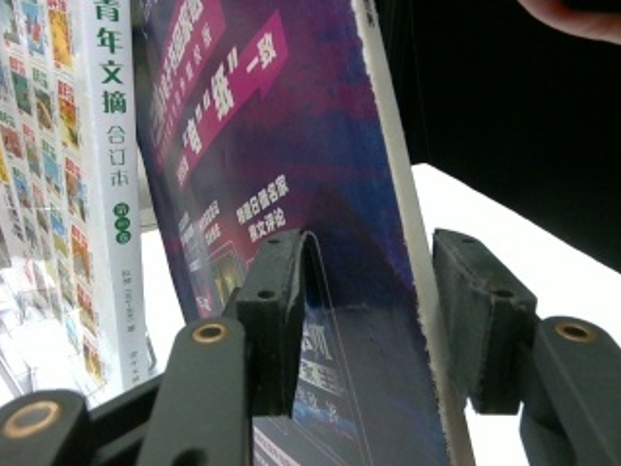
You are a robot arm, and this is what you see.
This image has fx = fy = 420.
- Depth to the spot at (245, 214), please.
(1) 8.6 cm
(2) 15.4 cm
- (2)
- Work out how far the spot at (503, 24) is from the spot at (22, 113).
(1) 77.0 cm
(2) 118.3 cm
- (2)
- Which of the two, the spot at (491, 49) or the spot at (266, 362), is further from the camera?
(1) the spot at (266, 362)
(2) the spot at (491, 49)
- (2)
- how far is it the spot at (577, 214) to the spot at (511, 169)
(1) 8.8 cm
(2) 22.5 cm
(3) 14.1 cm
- (2)
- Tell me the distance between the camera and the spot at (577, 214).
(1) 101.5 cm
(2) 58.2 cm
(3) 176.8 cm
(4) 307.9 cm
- (1)
